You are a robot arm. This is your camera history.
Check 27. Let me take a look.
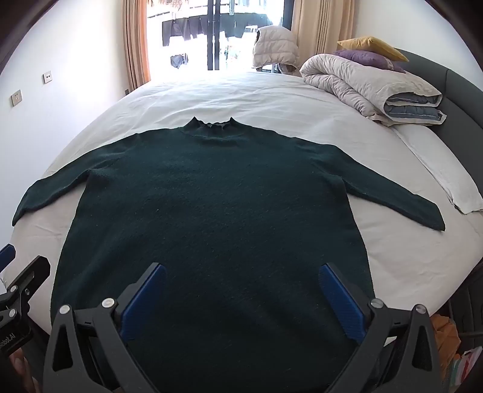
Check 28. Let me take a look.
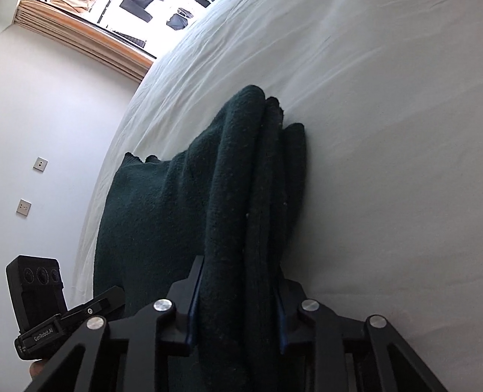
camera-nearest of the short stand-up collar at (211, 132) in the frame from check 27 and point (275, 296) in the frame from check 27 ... Point (275, 296) in the frame from check 27.
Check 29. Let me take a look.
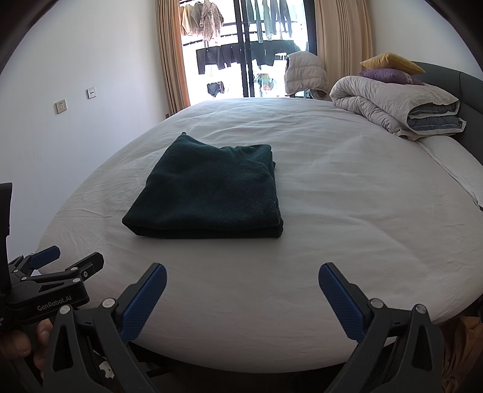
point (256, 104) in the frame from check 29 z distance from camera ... 107.7 cm.
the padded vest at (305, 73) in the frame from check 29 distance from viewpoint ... 162.4 cm.
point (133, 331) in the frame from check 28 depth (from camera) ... 6.1 cm.
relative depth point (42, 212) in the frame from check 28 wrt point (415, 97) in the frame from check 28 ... 96.1 cm.
